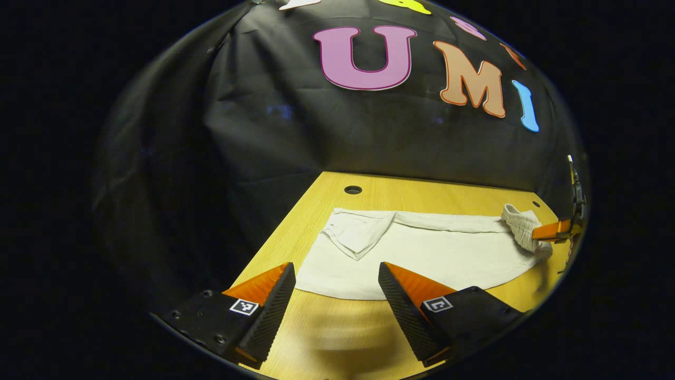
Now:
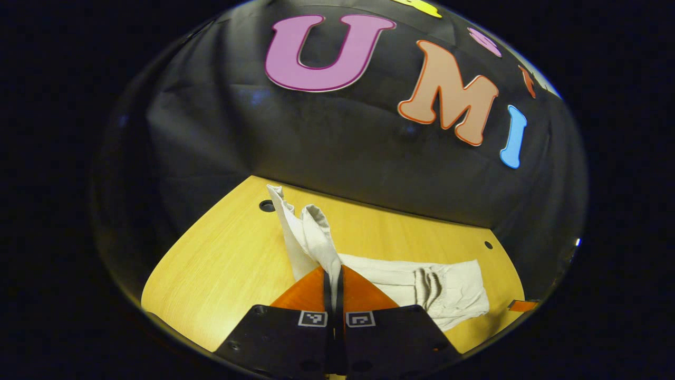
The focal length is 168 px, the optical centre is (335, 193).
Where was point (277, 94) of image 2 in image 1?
[343, 94]
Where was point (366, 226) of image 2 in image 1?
[438, 201]
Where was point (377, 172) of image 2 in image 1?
[437, 152]
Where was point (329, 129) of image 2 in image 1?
[392, 119]
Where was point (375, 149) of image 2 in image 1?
[431, 131]
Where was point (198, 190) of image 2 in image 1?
[269, 191]
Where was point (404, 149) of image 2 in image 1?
[453, 128]
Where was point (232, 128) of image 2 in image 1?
[304, 128]
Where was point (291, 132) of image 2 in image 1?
[361, 125]
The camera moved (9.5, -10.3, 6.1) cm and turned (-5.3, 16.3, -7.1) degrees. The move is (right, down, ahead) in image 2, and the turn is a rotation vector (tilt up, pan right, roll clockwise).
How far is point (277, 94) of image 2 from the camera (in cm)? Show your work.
In image 1: (343, 94)
Lens distortion: too large to triangulate
Depth by eye ≈ 34.6 cm
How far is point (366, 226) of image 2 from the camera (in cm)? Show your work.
In image 1: (438, 201)
Lens distortion: too large to triangulate
Depth by eye ≈ 52.4 cm
